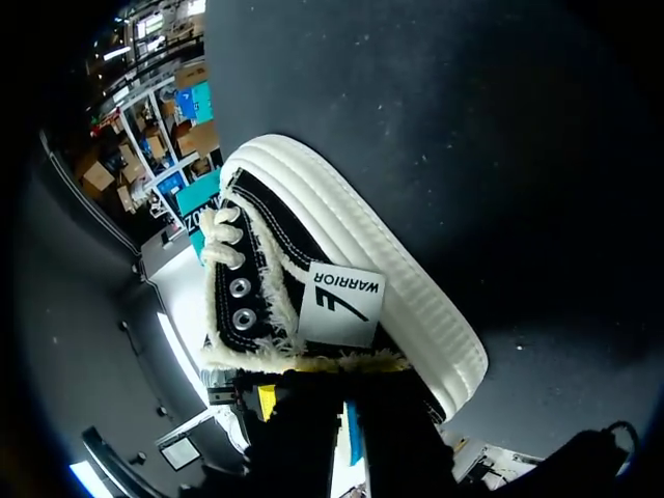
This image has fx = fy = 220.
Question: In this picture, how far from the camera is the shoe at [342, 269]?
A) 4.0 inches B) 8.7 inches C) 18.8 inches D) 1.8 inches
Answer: A

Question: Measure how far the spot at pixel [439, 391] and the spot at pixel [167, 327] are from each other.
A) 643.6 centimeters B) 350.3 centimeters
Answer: B

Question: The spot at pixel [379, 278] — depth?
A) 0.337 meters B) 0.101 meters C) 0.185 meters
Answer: B

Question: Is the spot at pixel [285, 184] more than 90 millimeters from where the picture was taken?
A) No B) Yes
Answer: B

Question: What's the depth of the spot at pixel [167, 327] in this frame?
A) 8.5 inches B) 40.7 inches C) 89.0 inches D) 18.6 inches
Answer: C

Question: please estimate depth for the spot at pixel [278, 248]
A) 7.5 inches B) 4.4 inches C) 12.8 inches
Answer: B

